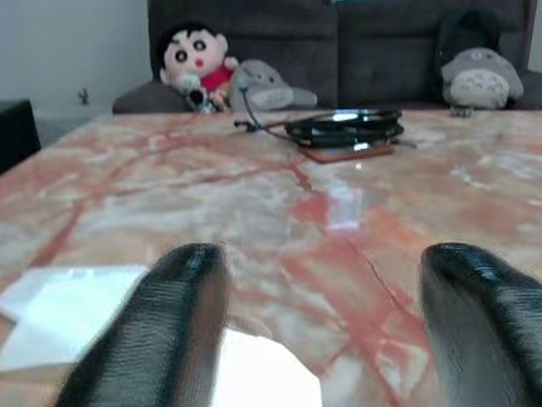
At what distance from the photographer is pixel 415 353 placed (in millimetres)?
288

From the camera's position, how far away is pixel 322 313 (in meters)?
0.33

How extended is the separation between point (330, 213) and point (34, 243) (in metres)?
0.26

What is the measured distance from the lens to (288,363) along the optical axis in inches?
9.95

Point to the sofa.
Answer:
(345, 40)

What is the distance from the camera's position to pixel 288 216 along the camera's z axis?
18.52 inches

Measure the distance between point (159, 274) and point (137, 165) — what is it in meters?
0.57

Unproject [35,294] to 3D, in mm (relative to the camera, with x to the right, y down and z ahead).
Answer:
(-166, 64, 359)

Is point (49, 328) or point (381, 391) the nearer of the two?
point (381, 391)

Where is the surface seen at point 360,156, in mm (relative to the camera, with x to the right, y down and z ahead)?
(109, -57, 626)

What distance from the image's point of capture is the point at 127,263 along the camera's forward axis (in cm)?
39.9

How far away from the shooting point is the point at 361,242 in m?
0.42

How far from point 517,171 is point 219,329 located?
555 millimetres

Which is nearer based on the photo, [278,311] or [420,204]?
[278,311]

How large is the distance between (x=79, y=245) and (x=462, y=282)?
1.319 ft

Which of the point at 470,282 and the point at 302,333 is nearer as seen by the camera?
the point at 470,282

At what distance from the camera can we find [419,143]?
26.70 inches

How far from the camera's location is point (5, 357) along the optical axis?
301 mm
